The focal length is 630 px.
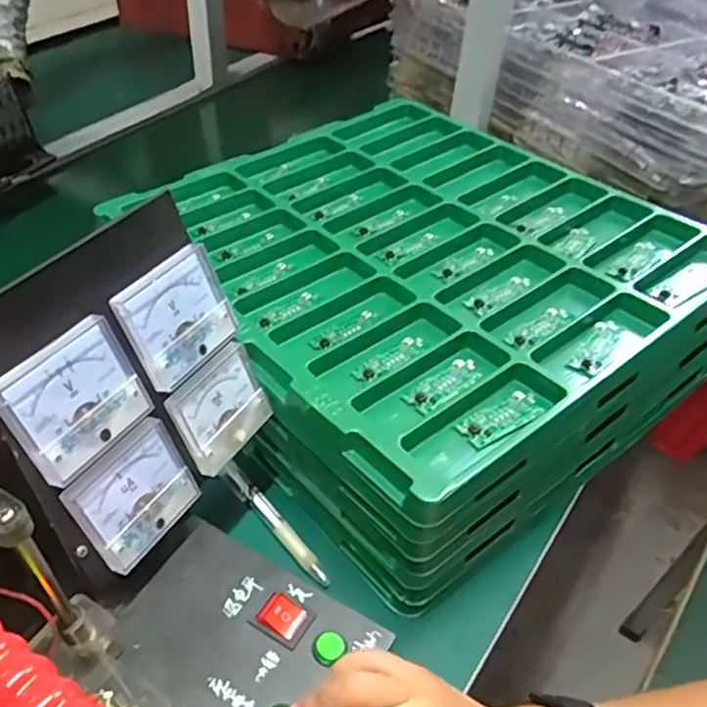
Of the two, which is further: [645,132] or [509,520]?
[645,132]

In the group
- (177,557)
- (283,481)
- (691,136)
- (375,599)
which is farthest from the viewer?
(691,136)

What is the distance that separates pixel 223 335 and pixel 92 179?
1.027m

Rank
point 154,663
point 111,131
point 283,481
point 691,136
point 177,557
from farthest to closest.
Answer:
point 111,131
point 691,136
point 283,481
point 177,557
point 154,663

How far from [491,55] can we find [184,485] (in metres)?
0.698

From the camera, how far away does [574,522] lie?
1361mm

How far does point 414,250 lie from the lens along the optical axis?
527 mm

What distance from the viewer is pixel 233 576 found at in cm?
34.7

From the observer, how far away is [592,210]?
1.905 ft

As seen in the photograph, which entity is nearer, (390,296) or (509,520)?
(509,520)

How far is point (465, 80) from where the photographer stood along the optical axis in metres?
0.856

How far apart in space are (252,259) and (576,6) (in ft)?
2.235

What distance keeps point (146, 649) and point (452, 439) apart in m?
0.209

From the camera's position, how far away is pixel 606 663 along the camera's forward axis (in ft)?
4.175

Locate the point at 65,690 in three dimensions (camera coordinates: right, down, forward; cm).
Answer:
(-7.2, 8.5, 14.4)

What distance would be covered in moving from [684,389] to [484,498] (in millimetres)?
246

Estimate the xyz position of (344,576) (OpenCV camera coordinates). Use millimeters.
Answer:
(-6, 151, 409)

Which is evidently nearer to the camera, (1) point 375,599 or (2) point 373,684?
(2) point 373,684

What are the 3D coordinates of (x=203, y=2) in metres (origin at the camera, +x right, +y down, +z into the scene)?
(-0.227, -0.514, 0.989)

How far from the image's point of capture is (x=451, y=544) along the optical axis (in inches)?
14.42

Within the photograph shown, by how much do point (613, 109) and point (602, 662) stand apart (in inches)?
42.39

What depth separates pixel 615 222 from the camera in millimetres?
583

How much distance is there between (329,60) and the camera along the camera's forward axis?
4.364 feet
